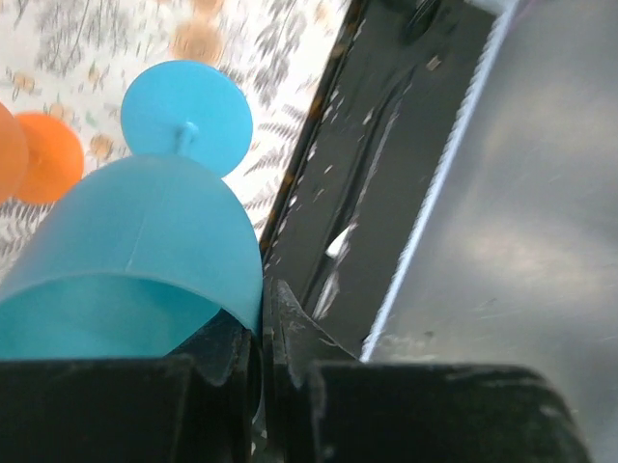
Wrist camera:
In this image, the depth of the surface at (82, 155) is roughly 33.0 centimeters.
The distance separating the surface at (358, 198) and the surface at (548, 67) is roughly 22.5 centimeters.
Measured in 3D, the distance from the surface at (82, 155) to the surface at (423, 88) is 30.5 centimeters.
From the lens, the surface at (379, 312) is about 40.4 centimeters away.
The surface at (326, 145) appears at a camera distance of 37.5 centimeters.
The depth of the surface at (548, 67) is 41.7 centimeters.
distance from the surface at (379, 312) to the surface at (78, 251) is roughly 34.3 centimeters
